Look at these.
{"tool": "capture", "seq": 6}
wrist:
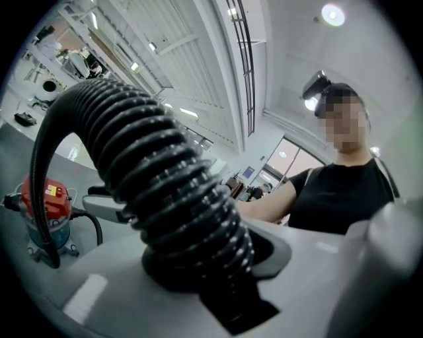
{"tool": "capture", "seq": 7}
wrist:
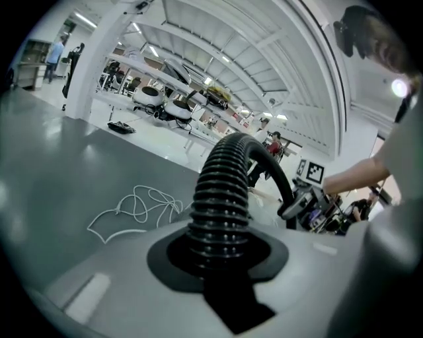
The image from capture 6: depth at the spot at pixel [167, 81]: 3.7 ft
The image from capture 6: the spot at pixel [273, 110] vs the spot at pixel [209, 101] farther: The spot at pixel [273, 110]
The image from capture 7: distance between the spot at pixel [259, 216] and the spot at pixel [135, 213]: 4.5 ft
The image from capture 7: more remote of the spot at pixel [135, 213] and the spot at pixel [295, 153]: The spot at pixel [295, 153]
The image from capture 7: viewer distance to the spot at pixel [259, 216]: 4.0 ft
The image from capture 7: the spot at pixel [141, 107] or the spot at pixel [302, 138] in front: The spot at pixel [141, 107]
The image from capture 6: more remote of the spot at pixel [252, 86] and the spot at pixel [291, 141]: The spot at pixel [291, 141]
